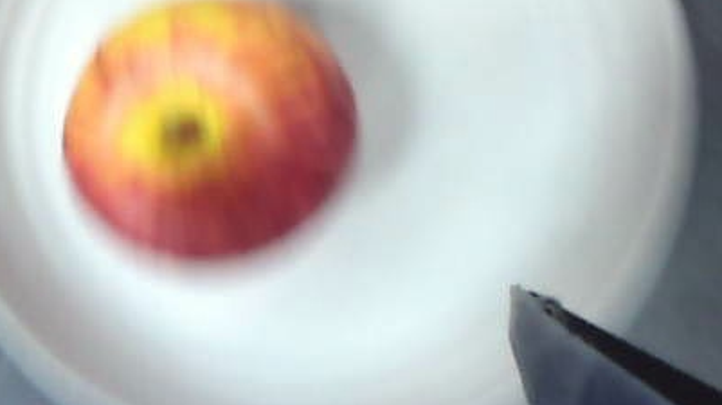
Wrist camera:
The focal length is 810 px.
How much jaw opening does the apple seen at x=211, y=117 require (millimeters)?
Probably around 64 mm.
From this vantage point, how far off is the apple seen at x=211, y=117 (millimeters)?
That's 177 mm.
